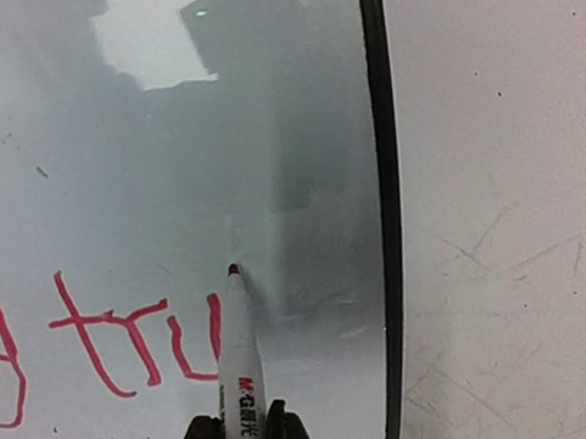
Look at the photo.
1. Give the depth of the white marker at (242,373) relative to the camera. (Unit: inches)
4.1 inches
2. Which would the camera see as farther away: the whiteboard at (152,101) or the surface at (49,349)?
the surface at (49,349)
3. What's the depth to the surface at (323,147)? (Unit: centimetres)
13.3 centimetres
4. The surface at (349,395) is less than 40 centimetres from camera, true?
yes
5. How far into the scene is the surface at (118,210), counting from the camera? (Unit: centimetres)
13.8 centimetres
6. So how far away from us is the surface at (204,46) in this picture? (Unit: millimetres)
118 millimetres
